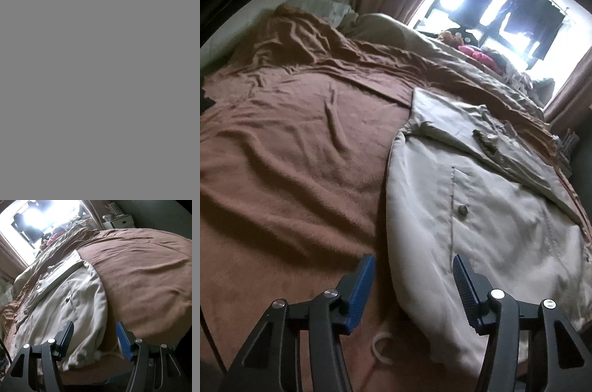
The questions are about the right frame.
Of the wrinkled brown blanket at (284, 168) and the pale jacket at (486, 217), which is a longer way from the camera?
the pale jacket
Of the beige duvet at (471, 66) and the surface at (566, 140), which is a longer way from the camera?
the surface at (566, 140)
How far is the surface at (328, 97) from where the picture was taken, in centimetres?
about 30.9 centimetres
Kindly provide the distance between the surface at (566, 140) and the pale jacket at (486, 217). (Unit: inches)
about 75.8 inches
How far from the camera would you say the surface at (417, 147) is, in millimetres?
about 276 millimetres
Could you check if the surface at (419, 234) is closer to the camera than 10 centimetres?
no
